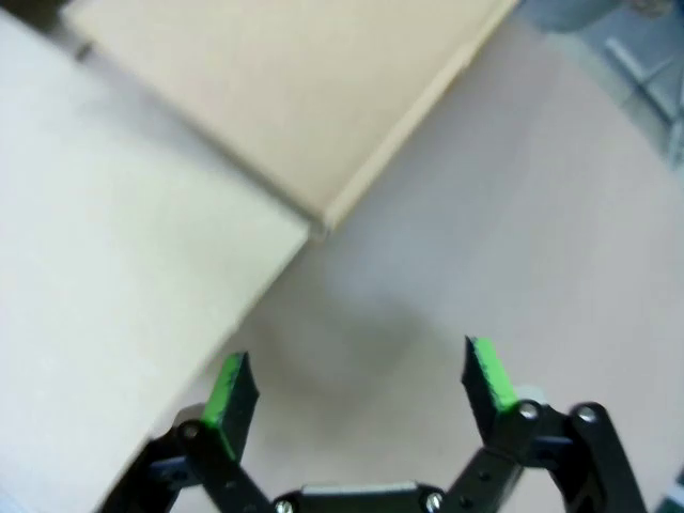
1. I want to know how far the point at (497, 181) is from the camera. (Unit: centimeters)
I'd estimate 25.0 centimeters.
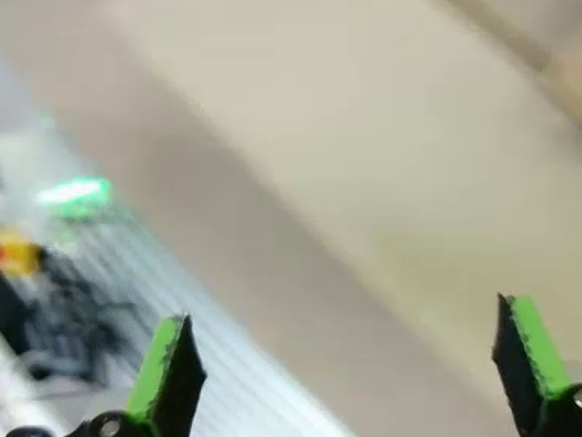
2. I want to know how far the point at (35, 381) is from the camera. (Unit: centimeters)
I'd estimate 91.2 centimeters.
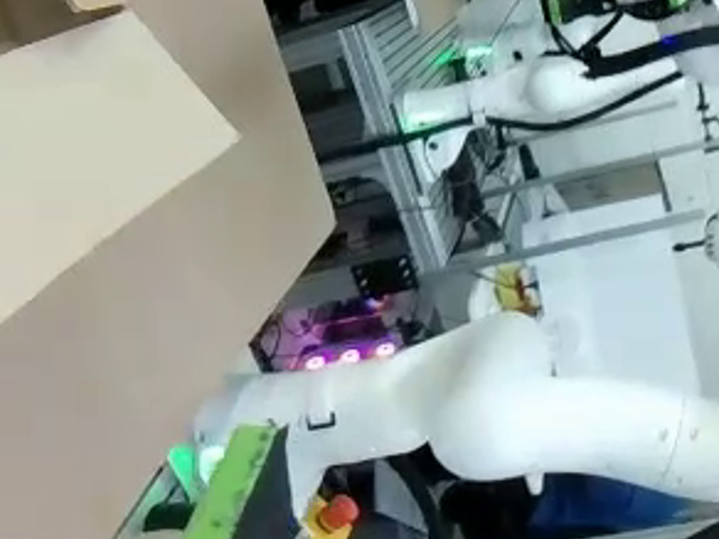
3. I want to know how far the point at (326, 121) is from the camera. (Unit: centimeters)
I'd estimate 219.2 centimeters.
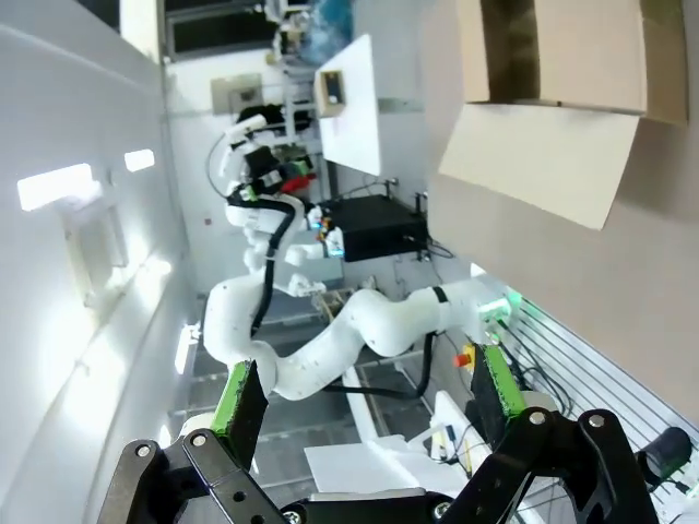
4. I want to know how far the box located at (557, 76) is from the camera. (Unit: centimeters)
I'd estimate 38.0 centimeters.
